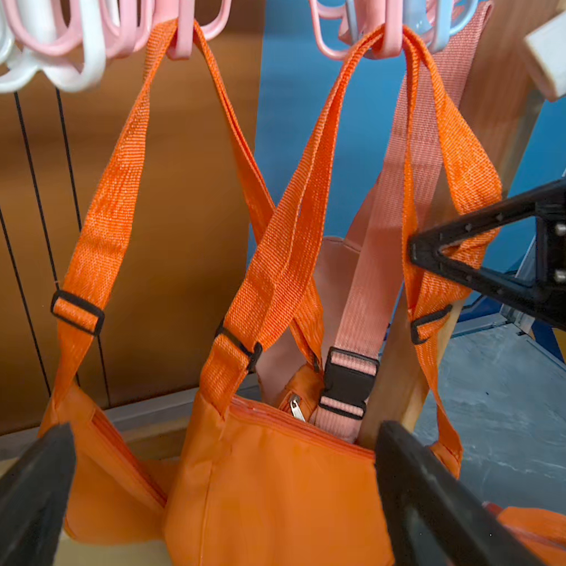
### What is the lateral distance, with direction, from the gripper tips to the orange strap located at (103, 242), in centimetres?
6.6 centimeters left

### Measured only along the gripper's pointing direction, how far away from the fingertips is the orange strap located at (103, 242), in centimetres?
11.3 centimeters

